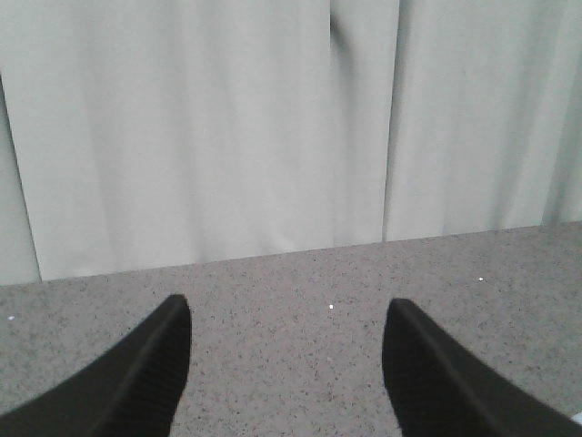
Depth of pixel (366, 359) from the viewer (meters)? 0.427 m
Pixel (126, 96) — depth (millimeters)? 473 mm
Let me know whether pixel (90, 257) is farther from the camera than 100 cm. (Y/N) N
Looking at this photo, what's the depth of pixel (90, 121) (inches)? 18.5 in
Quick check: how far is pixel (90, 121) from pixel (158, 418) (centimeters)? 44.3 cm
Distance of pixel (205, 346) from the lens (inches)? 17.3 in
